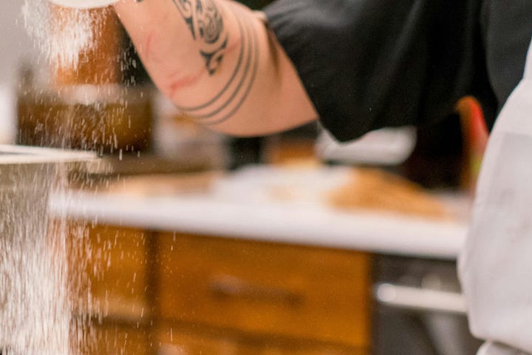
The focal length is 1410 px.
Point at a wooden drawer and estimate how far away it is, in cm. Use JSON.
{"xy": [265, 288], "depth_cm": 261.3}
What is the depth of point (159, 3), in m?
1.479
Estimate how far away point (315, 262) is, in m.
2.553
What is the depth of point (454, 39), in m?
1.734
